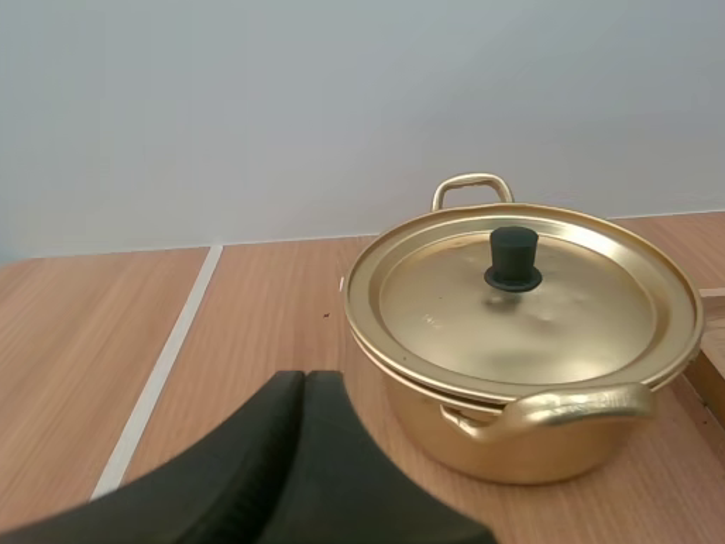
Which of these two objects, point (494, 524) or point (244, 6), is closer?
point (494, 524)

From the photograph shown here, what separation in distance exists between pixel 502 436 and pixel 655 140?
34.2 cm

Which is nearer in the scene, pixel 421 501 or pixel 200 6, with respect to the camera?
pixel 421 501

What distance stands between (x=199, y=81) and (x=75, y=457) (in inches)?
10.74

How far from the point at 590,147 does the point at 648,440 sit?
0.253 metres

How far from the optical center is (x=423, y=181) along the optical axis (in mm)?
459

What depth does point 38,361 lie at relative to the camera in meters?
0.368

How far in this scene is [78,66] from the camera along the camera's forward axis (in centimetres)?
40.7

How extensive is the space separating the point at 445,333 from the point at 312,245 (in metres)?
0.251

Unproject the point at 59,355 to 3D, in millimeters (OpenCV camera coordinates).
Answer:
(-204, 57, 371)

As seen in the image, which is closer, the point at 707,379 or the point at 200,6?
the point at 707,379

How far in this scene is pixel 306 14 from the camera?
15.16 inches

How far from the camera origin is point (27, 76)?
41.1 centimetres

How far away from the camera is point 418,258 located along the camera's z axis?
31.5 centimetres

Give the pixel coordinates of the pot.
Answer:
(526, 446)

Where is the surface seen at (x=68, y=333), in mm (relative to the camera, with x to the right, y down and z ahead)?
(-210, 44, 393)

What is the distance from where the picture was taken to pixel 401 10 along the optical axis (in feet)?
1.257

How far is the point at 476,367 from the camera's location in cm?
23.2
